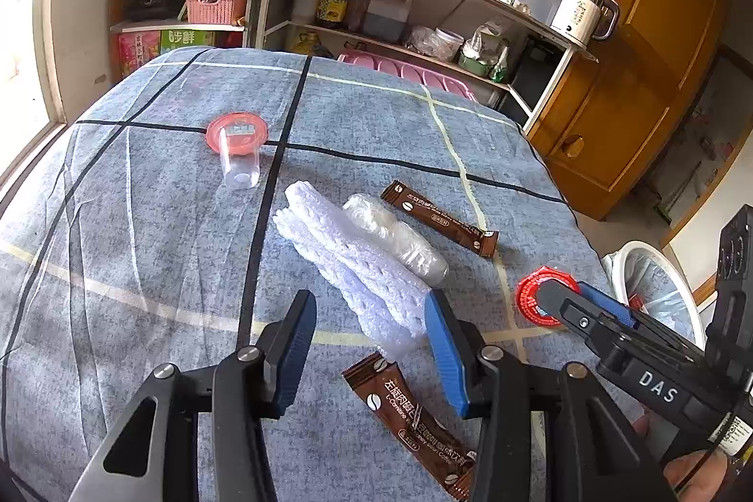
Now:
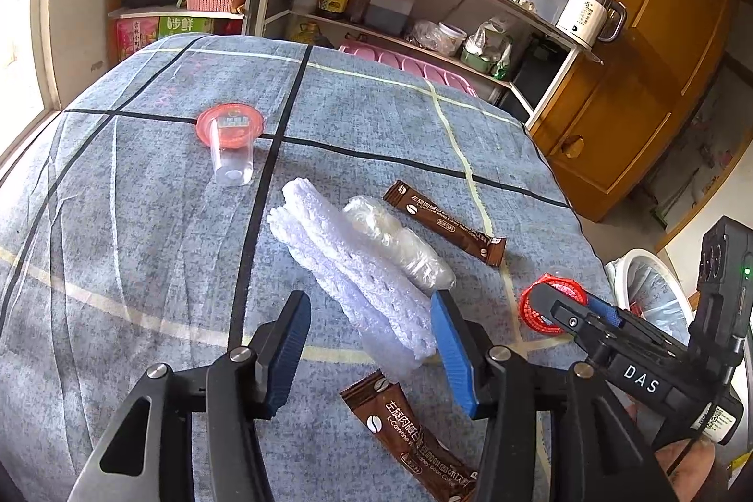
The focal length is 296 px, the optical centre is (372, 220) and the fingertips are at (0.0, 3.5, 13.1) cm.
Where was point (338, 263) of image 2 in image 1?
[337, 254]
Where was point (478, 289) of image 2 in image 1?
[472, 280]
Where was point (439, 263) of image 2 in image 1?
[433, 252]
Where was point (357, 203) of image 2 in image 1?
[355, 201]
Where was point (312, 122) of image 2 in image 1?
[313, 129]
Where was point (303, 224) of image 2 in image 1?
[304, 222]
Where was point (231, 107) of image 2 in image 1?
[238, 117]
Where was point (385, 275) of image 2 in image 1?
[379, 260]
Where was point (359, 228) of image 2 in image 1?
[357, 223]
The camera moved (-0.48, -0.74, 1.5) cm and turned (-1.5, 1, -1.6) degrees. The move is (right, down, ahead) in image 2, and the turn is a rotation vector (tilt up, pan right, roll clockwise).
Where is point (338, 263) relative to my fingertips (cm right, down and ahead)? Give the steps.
Match in image 1: (337, 254)
Lens distortion: small
With the camera's turn undone = (337, 254) rotated by (1.5, -1, 1.6) degrees = (331, 245)
Shift in y = 245 - 263 = -18 px
Pixels from centre = 245 - 220 = 25 px
Depth = (focal length * move down - pixels from centre * move ahead) / shift = (296 * (-0.74) - 25 * 1.5) / (-18) = (-219.04 - 37.5) / (-18) = -256.54 / (-18) = 14.3 cm
Right of the camera = (x - centre x) * depth / focal length = (338 - 372) * 14.3 / 296 = -1.6 cm
Down from the camera = (y - centre y) * depth / focal length = (263 - 220) * 14.3 / 296 = 2.1 cm
From the fingertips = (right, down, depth) - fingertips = (-1.6, 2.1, 14.3) - (0.0, 3.5, 13.1) = (-1.6, -1.4, 1.2) cm
If I closed now, would that point be between the fingertips? maybe
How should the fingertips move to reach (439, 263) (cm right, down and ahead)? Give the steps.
Match in image 1: (433, 252)
Lens distortion: small
With the camera's turn undone = (433, 252) rotated by (1.5, -1, 1.6) degrees = (427, 246)
Shift in y = 246 - 263 = -17 px
Pixels from centre = 246 - 220 = 26 px
Depth = (focal length * move down - pixels from centre * move ahead) / shift = (296 * (-0.74) - 26 * 1.5) / (-17) = (-219.04 - 39) / (-17) = -258.04 / (-17) = 15.2 cm
Right of the camera = (x - centre x) * depth / focal length = (439 - 372) * 15.2 / 296 = 3.4 cm
Down from the camera = (y - centre y) * depth / focal length = (263 - 220) * 15.2 / 296 = 2.2 cm
From the fingertips = (right, down, depth) - fingertips = (3.4, 2.2, 15.2) - (0.0, 3.5, 13.1) = (3.4, -1.3, 2.1) cm
If I closed now, would that point be between the fingertips? no
